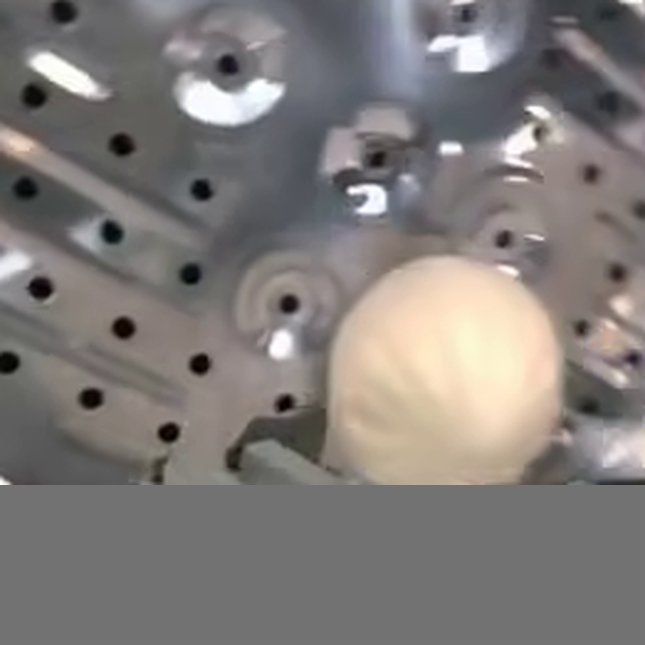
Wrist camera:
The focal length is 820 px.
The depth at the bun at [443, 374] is 23.4 centimeters.
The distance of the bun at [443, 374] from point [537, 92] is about 10.1 centimeters.
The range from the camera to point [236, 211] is 26.8 centimeters.
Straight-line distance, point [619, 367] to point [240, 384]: 12.8 centimeters.
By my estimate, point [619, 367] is 27.4 centimeters from the camera.
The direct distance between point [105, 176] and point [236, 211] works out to 4.0 centimeters.
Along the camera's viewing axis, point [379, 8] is 26.0 centimeters out.
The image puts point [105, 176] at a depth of 26.4 centimeters.
